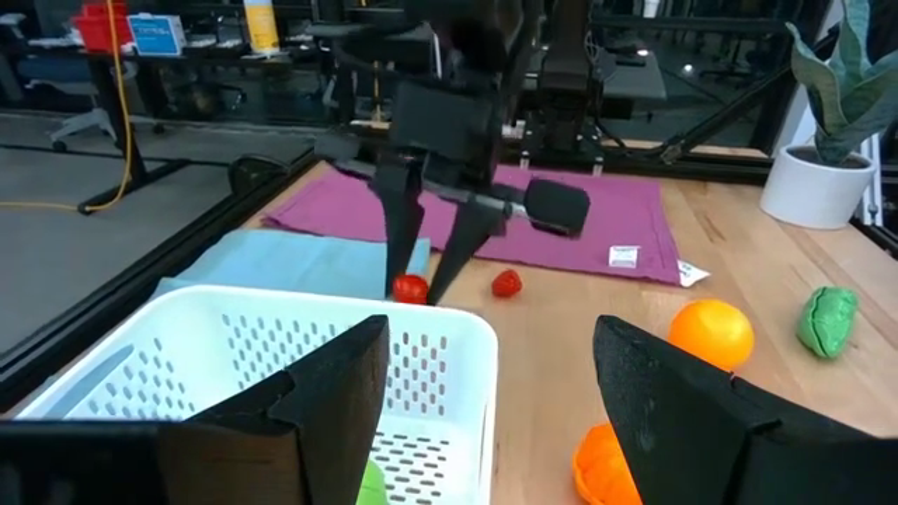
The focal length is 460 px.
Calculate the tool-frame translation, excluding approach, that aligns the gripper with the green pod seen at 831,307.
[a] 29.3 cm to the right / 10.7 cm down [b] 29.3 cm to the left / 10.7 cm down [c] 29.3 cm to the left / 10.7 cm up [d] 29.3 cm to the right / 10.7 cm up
a
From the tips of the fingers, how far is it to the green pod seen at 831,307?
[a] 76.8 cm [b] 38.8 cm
b
